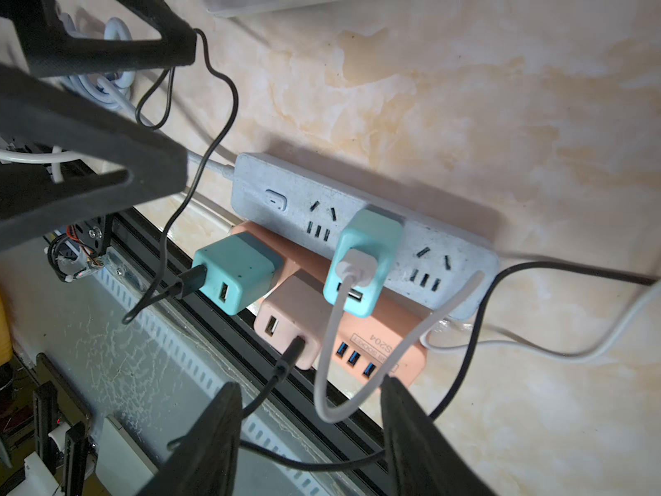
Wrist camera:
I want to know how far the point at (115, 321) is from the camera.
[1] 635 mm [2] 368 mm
[2] 368 mm

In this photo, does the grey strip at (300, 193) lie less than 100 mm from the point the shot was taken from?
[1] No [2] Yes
[1] No

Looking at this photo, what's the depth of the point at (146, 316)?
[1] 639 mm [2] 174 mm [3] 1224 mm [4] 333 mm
[4] 333 mm

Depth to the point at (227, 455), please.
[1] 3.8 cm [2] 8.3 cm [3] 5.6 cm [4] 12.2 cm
[2] 8.3 cm

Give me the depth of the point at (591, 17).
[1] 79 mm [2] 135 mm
[2] 135 mm

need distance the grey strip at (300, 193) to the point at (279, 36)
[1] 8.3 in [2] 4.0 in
[2] 4.0 in

